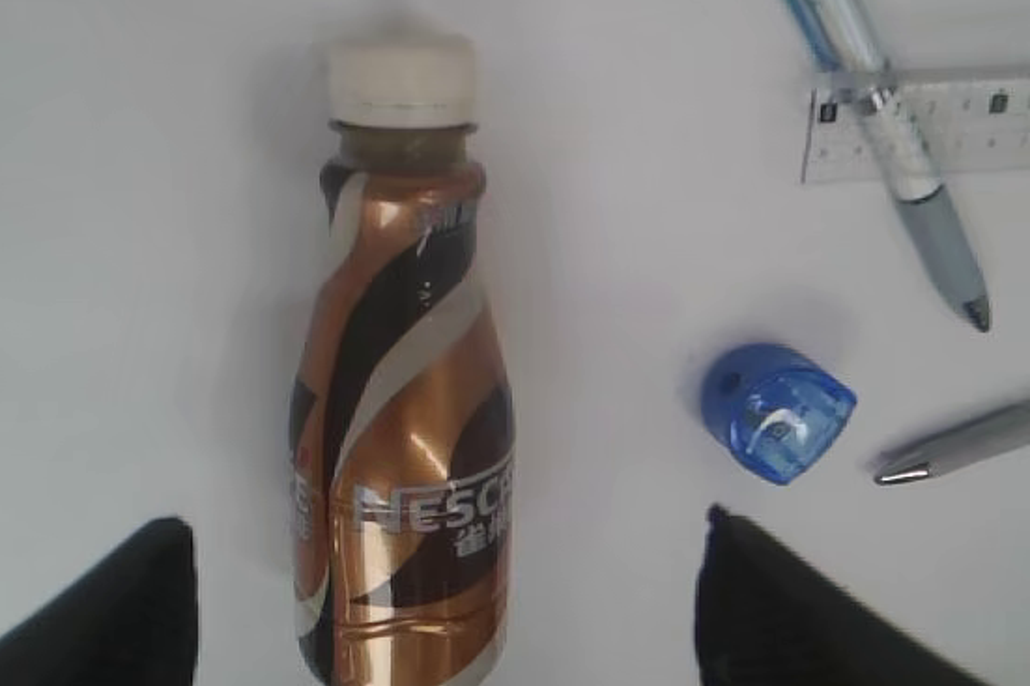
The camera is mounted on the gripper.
[request] Would the white cap at [400, 81] go between two walls 30 millimeters apart?
[reply] yes
[request] distance from camera to the white cap at [400, 81], in millimeters? Tell me briefly.
[reply] About 185 millimeters.
[request] length the white cap at [400, 81] please
[millimeters] Tell me briefly.
[reply] About 30 millimeters, I think.
